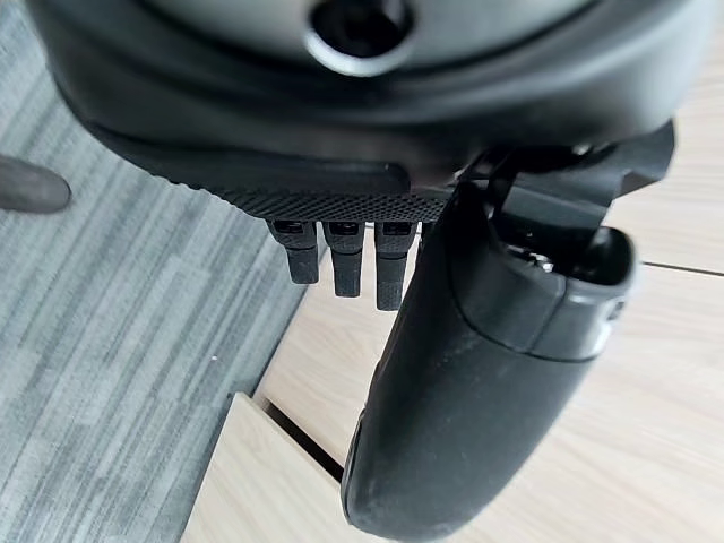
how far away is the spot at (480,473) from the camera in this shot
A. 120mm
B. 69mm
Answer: B
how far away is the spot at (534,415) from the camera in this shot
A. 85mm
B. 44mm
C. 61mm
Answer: C
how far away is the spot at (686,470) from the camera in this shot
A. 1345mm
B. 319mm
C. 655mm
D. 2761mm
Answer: B
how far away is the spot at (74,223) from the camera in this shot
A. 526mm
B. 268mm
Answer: A
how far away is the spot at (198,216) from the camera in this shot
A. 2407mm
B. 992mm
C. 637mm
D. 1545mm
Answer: C
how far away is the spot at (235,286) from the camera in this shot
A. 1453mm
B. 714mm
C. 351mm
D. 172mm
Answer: B
